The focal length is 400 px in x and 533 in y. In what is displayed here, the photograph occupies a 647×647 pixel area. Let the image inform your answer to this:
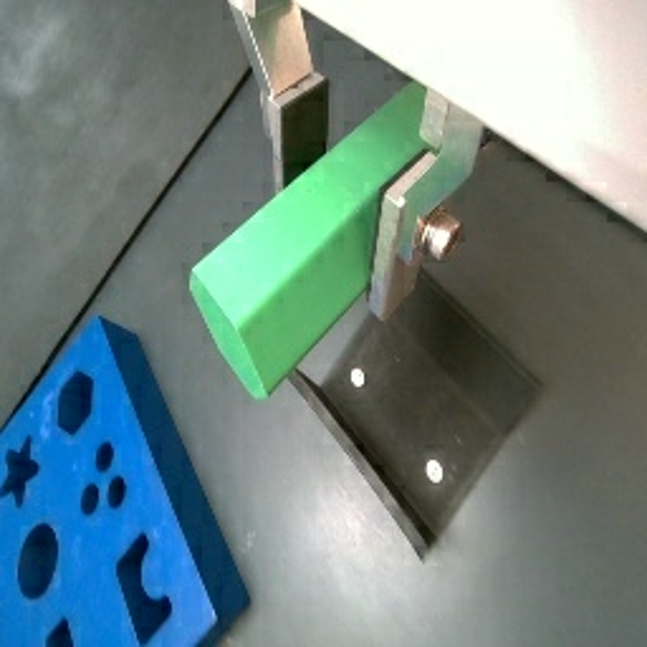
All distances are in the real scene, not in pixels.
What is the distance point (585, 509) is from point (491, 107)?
25.4 cm

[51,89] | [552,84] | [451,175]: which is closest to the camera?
[552,84]

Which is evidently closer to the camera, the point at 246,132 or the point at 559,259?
the point at 559,259

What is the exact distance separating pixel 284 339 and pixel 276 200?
0.036m

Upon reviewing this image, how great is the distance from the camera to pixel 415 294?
0.289 m

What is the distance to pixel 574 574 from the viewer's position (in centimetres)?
24.2

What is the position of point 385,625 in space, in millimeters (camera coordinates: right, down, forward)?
(48, 154, 270)

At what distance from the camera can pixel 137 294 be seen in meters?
0.413

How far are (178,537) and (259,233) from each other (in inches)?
8.58

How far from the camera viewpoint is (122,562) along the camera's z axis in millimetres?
294

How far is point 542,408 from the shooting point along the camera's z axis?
26.9 centimetres

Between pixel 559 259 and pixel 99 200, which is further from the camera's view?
pixel 99 200

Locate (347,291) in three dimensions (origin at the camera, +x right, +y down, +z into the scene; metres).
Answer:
(0.011, -0.009, 0.142)

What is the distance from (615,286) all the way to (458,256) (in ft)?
0.345

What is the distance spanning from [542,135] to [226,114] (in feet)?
1.371

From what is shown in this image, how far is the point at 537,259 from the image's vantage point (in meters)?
0.292

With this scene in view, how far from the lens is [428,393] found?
11.37 inches

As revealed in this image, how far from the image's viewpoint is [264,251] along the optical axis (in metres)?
0.126

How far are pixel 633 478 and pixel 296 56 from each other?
0.270 metres

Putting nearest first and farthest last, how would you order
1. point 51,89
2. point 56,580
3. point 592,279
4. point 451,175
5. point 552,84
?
point 552,84
point 451,175
point 592,279
point 56,580
point 51,89

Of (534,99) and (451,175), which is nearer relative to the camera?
(534,99)

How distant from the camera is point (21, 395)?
1.401ft

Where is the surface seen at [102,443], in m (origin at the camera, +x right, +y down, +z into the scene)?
(-0.175, 0.072, 0.322)
